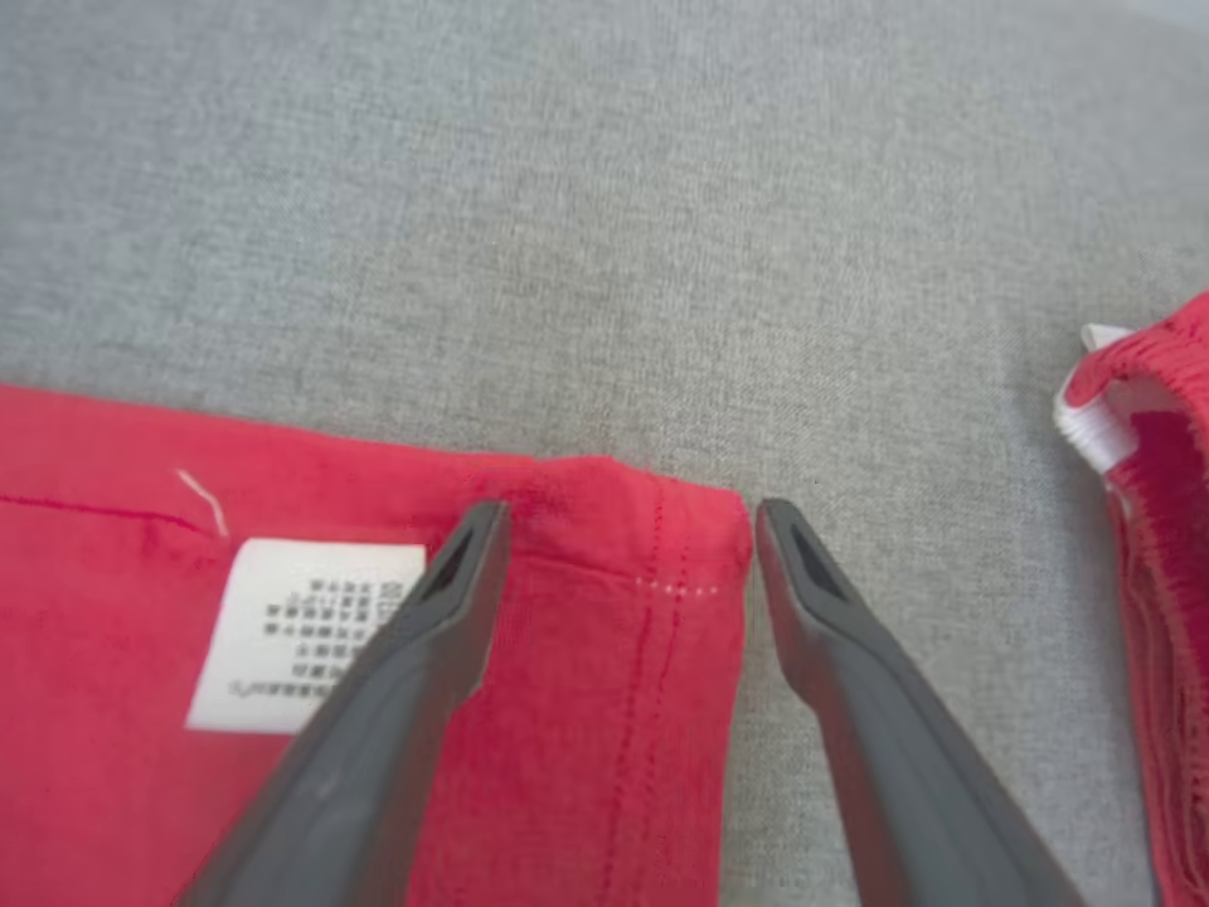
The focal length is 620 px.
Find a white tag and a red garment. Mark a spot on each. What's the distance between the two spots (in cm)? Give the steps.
White tag: at (315, 593), depth ≈ 9.6 cm
Red garment: at (40, 556), depth ≈ 9.4 cm
Gap in the image plane ≈ 4.5 cm
Depth gap = 9.6 − 9.4 = 0.2 cm
Distance = √(gap in the image plane² + depth gap²) = √(4.5² + 0.2²) = 4.5 cm
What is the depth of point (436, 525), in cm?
10.5
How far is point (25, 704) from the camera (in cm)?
8.9
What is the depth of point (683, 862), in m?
0.10
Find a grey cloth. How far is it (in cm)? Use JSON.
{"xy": [718, 241], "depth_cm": 13.4}
